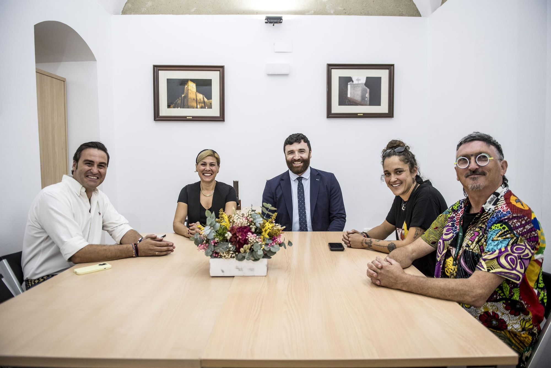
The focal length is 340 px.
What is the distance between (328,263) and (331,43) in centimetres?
289

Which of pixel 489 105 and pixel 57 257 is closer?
pixel 57 257

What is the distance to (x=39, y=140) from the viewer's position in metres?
3.26

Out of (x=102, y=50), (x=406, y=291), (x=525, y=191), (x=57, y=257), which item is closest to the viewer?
(x=406, y=291)

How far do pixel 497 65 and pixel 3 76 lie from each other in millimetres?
3847

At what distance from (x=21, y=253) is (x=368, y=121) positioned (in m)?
3.48

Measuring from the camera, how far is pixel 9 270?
5.98ft

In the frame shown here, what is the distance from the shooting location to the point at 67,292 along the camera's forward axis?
150 centimetres

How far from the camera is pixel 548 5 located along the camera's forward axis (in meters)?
2.51

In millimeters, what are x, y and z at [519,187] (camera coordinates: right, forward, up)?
(1952, 2678, -31)

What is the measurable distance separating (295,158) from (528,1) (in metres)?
2.24

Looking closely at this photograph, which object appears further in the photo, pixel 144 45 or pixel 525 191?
pixel 144 45

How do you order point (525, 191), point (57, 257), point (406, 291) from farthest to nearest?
1. point (525, 191)
2. point (57, 257)
3. point (406, 291)

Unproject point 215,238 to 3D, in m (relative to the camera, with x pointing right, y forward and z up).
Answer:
(-0.30, 1.70, -0.27)

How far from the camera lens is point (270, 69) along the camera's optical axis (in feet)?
12.7

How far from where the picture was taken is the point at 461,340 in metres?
1.10

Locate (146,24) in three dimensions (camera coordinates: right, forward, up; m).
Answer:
(-1.49, 3.87, 1.83)

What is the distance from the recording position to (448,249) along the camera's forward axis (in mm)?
1804

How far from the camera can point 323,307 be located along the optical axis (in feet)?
4.39

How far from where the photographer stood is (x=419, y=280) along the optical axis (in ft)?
4.86

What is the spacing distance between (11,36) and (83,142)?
1508 mm

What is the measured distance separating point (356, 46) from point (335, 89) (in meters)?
0.55

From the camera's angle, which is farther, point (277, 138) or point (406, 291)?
point (277, 138)
